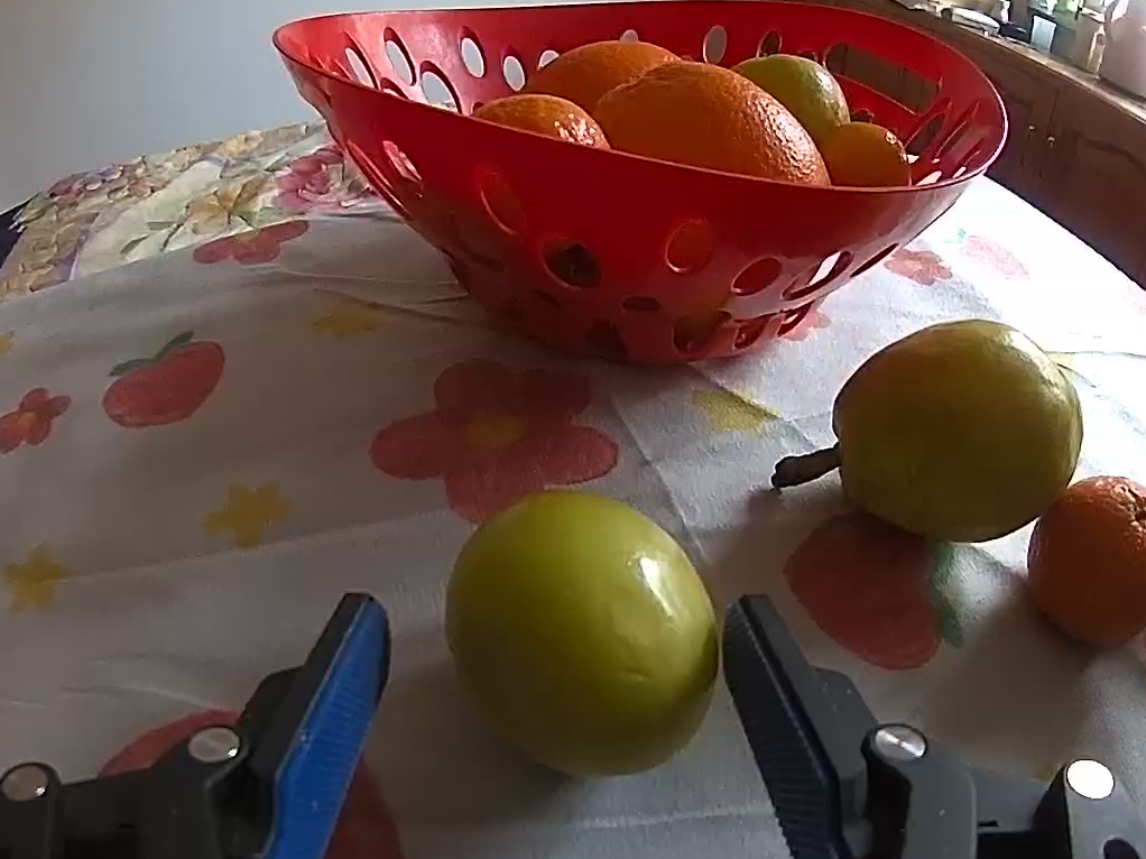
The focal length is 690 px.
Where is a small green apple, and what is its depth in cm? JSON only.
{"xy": [579, 620], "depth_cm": 10.4}
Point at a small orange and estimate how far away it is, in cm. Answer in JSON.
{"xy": [517, 109], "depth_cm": 15.6}
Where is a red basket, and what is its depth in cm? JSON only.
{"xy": [617, 256], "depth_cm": 15.2}
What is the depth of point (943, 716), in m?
0.134
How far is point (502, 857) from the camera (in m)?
0.116
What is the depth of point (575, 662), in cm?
10.2
